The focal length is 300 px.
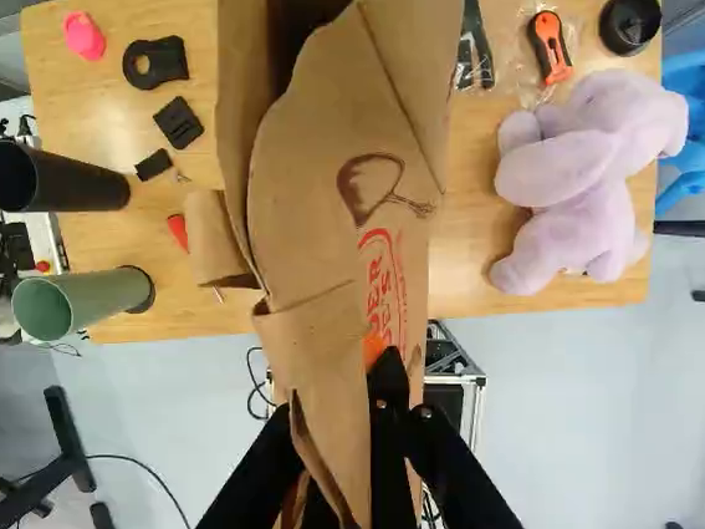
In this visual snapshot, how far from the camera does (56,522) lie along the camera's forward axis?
4.869 ft

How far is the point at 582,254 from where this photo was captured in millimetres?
407

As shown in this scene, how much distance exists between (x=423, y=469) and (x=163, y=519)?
2088 mm

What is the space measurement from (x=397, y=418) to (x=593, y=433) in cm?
171.0

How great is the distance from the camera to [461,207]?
1.694 feet

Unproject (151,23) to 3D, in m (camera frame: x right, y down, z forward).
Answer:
(-0.327, -0.391, 0.503)

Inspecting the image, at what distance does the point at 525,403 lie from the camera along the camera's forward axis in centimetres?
126.0

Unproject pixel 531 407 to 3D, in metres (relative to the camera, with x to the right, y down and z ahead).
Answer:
(0.795, 0.636, 1.260)

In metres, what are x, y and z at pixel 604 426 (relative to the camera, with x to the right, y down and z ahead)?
(1.134, 0.726, 1.247)

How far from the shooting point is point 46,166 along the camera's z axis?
0.388 m

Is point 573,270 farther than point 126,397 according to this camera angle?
No

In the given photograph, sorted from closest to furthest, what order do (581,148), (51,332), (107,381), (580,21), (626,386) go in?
(581,148) < (51,332) < (580,21) < (626,386) < (107,381)

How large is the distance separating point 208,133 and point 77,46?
0.779 feet

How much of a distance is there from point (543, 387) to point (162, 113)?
1.577 meters

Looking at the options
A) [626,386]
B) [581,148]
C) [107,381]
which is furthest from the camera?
[107,381]

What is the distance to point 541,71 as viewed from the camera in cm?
48.1

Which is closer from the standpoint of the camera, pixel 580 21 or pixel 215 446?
pixel 580 21

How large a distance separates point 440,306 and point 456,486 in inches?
18.37

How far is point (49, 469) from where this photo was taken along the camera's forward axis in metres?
1.266

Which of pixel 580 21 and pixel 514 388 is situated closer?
pixel 580 21

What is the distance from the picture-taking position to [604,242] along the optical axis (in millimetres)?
390

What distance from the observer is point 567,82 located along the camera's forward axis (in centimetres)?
48.5

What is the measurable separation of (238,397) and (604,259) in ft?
4.729
